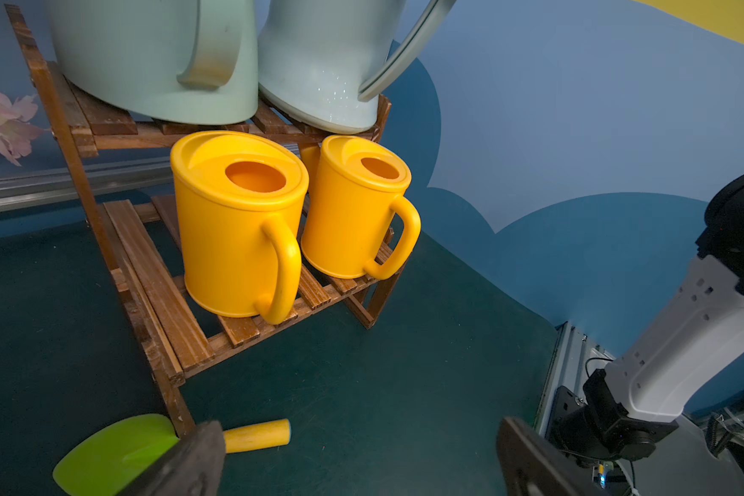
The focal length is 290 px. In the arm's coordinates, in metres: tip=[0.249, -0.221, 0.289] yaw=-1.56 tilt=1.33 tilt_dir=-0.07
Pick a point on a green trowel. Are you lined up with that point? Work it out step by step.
Green trowel: pixel (117, 449)
Going straight down, the gripper lands: below the image
Gap right in the image ≈ -0.156 m
Gap up in the image ≈ 0.047 m
Image right, in the arm's axes = (cos(yaw), sin(yaw)) = (cos(-1.56), sin(-1.56)) = (0.011, -1.000)
Image up, in the arm's axes = (-sin(yaw), cos(yaw)) = (1.000, 0.011)
Move = gap right × image right + gap up × image up = -0.156 × (0.011, -1.000) + 0.047 × (1.000, 0.011) = (0.045, 0.157) m
New position = tip + move = (0.249, -0.221) + (0.045, 0.157) = (0.294, -0.064) m
Distance to move = √(0.045² + 0.157²) = 0.163 m
Lined up (within 0.02 m)? 0.163 ≥ 0.02, so no
